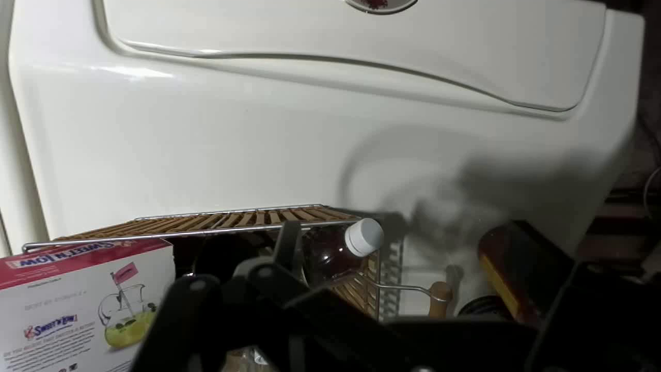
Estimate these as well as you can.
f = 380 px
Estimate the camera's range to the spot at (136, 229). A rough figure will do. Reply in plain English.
That's 37 cm.
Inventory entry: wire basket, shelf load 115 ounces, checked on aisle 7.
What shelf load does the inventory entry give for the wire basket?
115 ounces
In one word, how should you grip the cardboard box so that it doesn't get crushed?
Gently
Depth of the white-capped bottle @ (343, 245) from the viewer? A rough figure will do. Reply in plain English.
Estimated at 36 cm.
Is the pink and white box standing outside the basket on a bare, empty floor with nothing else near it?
No, it is at the basket with other items close by.
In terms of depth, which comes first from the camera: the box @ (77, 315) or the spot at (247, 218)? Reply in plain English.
The nearer one is the box @ (77, 315).
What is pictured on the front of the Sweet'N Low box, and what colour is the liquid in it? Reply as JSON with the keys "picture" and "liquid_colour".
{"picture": "a glass pitcher or cup with a pink packet", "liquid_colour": "yellow"}
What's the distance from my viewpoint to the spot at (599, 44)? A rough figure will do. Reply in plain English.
It's about 40 cm away.
